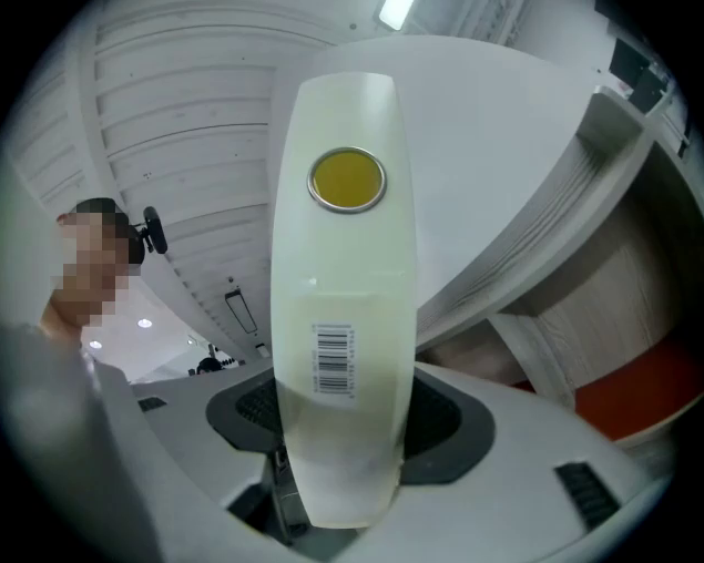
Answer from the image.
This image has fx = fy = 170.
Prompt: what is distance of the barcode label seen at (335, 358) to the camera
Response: 0.079 metres from the camera.

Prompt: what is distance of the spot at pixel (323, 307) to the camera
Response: 0.081 metres from the camera.

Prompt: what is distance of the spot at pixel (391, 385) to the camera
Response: 0.078 metres from the camera.

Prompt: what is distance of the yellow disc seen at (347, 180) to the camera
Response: 0.083 metres from the camera.

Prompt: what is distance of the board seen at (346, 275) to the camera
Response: 0.082 metres from the camera.

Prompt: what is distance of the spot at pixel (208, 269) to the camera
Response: 1.718 metres from the camera.

